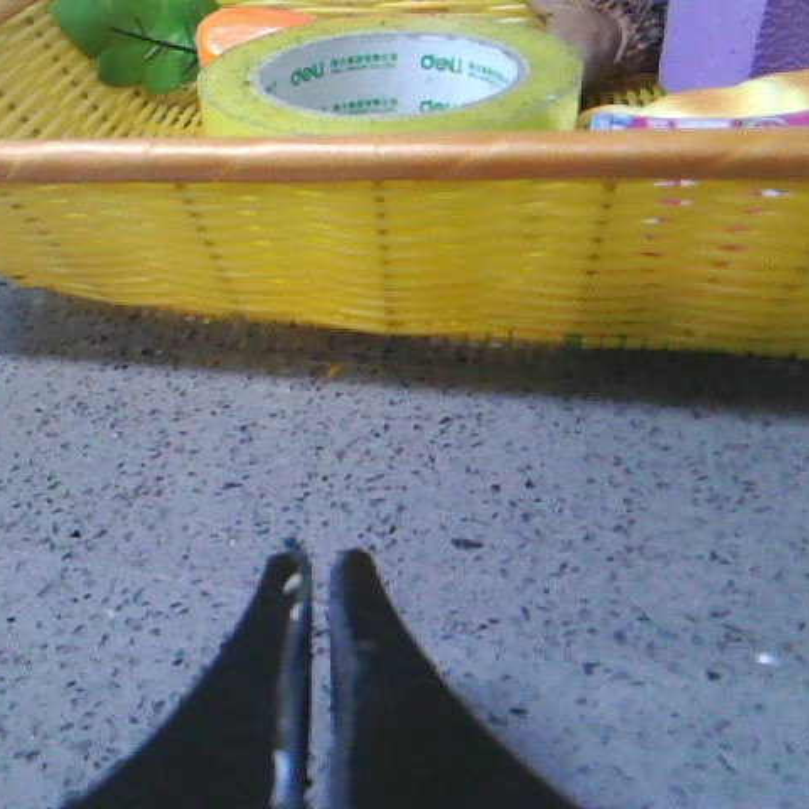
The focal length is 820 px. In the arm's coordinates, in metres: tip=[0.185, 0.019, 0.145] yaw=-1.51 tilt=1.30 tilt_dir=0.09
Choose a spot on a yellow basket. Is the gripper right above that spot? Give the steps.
Yellow basket: pixel (321, 236)
Where the gripper would land: (338, 759)
Offset right in the image ≈ 0.004 m
Offset up in the image ≈ 0.104 m
Image right, in the arm's axes = (cos(yaw), sin(yaw)) = (cos(-1.51), sin(-1.51)) = (0.061, -0.998)
Image up, in the arm's axes = (-sin(yaw), cos(yaw)) = (0.998, 0.061)
Move = offset right × image right + offset up × image up = 0.004 × (0.061, -0.998) + 0.104 × (0.998, 0.061) = (0.104, 0.002) m
New position = tip + move = (0.185, 0.019) + (0.104, 0.002) = (0.289, 0.021) m
Length of the move = √(0.104² + 0.002²) = 0.104 m
Lined up (within 0.02 m)? 0.104 ≥ 0.02, so no
